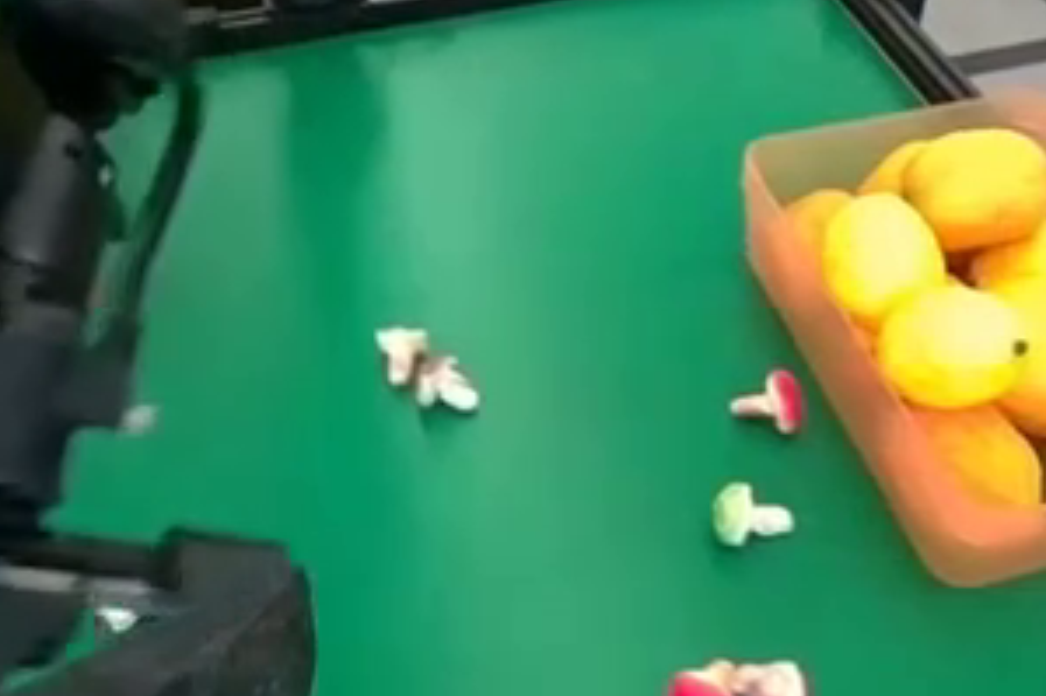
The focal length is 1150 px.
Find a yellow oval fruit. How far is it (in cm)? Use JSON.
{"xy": [953, 344], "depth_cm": 47.6}
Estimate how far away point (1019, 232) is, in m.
0.548
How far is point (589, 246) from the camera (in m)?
0.645
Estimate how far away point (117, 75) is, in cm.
33.3
